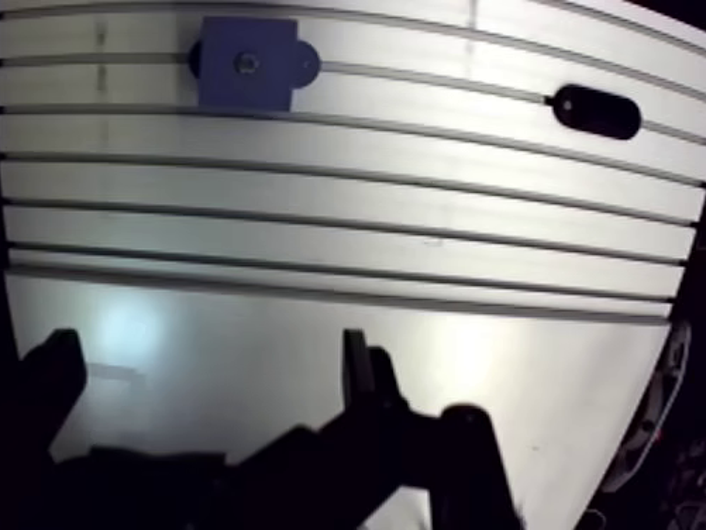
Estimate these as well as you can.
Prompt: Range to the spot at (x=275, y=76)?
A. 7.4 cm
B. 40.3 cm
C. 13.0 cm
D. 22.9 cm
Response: B. 40.3 cm

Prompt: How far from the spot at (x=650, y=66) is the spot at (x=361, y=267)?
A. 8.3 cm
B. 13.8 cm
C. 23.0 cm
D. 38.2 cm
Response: D. 38.2 cm

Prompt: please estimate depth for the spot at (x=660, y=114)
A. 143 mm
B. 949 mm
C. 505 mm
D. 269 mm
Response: C. 505 mm

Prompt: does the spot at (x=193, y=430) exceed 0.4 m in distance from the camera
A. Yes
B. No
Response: A. Yes

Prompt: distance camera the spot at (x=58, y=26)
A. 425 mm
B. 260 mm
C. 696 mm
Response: A. 425 mm

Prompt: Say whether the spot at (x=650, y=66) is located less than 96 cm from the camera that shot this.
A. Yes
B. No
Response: A. Yes

